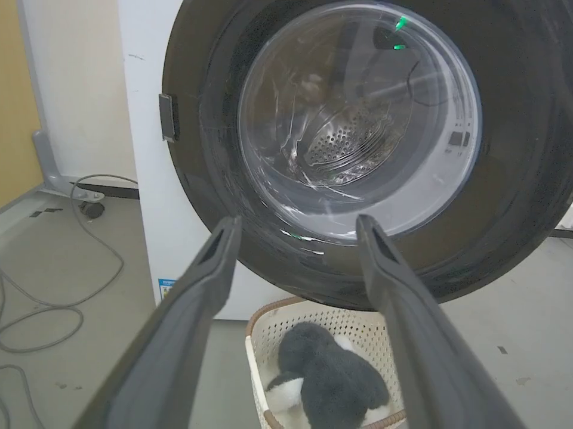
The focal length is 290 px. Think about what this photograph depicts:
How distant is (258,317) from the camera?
20.71 inches

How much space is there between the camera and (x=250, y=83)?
16.34 inches

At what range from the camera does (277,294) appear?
610mm

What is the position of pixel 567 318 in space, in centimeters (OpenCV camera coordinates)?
(83.2, 31.1, 79.1)

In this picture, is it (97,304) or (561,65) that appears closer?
(561,65)

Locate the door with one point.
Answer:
(521, 149)

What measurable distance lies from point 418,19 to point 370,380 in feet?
1.769

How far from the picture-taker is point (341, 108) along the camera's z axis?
45.8cm

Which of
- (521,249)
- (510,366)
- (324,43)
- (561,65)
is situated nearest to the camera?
(561,65)

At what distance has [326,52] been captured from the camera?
40.6cm

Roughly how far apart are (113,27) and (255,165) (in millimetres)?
702

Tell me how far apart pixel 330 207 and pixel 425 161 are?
7.00 inches

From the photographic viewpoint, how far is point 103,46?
33.32 inches

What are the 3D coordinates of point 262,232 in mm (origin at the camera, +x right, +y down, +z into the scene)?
(-39, 30, 488)

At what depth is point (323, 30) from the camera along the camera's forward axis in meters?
0.381

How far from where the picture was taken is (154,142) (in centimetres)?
44.1

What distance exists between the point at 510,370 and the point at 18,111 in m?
1.472

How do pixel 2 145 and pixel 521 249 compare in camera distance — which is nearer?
pixel 521 249

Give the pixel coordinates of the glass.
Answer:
(342, 137)
